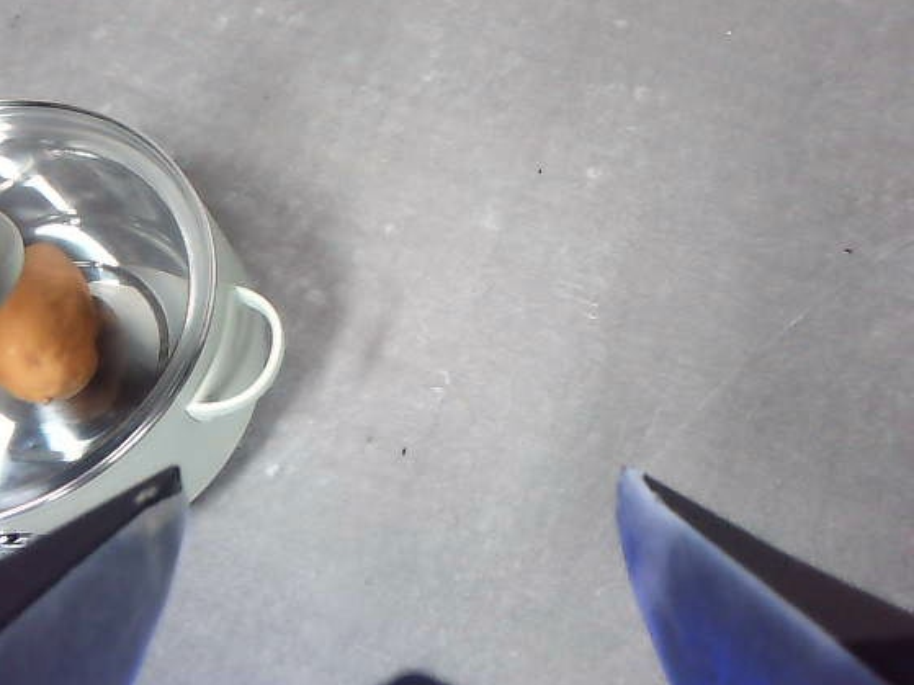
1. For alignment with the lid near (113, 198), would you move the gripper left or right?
left
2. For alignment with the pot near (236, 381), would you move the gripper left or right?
left
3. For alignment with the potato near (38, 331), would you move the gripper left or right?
left
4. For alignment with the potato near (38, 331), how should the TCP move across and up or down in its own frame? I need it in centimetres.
left 19.9 centimetres, then down 6.8 centimetres
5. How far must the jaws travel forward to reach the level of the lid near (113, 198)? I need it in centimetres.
32.5 centimetres
